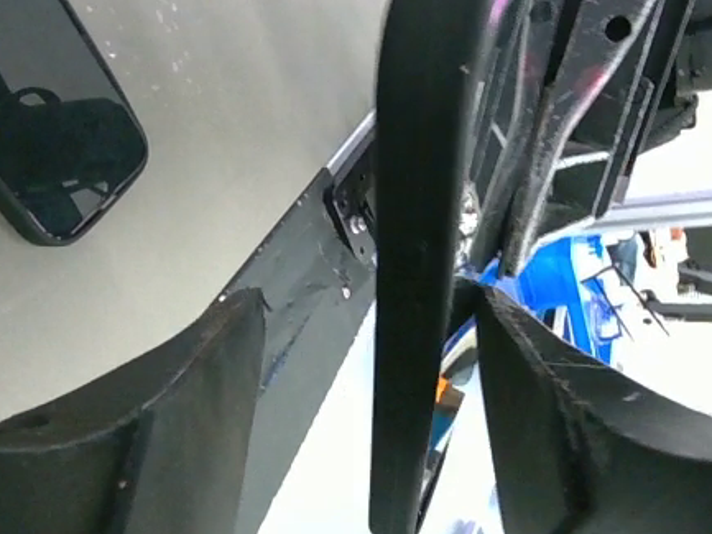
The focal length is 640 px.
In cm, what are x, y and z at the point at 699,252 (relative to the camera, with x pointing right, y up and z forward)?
(81.5, 3.6, 150.8)

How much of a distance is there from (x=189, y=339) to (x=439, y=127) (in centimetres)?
5.7

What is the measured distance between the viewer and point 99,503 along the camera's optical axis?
6.5 centimetres

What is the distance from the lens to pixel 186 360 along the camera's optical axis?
0.100 meters

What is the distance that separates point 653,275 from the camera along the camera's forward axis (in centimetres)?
150.7

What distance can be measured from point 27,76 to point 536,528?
23.7 cm

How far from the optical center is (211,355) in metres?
0.105

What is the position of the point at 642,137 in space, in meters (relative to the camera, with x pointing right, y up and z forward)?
(0.098, 0.045, 0.215)

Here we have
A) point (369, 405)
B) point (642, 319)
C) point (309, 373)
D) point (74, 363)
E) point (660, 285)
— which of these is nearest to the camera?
point (74, 363)

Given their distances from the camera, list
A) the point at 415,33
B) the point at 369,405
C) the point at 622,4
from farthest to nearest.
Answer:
the point at 369,405 → the point at 622,4 → the point at 415,33

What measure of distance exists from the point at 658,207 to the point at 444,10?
0.769 metres

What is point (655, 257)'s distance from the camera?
1.516 meters

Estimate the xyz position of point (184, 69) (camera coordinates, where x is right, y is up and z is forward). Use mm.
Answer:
(-91, 106, 337)

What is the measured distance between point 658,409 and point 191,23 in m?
0.329

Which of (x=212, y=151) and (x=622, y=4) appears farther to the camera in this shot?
(x=212, y=151)

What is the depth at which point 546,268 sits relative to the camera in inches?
34.46

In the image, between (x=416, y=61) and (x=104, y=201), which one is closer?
(x=416, y=61)

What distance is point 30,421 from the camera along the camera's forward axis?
0.077m

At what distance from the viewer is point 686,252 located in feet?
4.987

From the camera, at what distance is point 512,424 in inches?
4.35

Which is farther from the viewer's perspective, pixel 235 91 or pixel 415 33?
pixel 235 91

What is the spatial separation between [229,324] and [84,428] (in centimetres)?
4.7

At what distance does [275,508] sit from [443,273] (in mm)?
319
